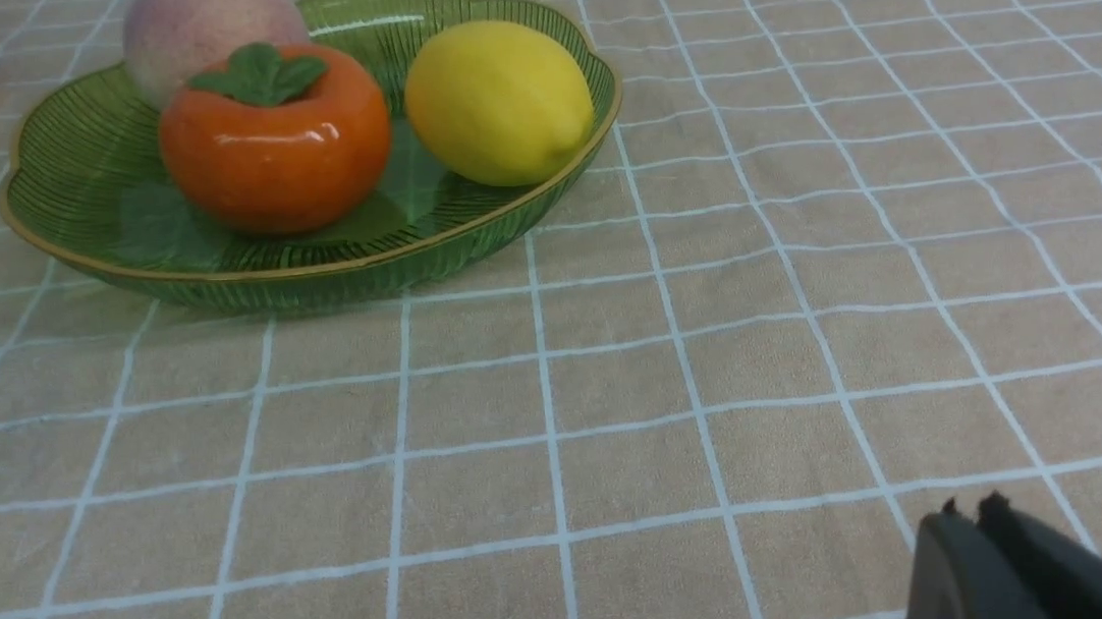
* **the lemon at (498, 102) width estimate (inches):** 3
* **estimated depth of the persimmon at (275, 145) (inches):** 13
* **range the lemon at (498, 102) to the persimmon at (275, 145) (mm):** 83
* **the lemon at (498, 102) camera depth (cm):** 35
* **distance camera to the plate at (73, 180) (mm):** 386
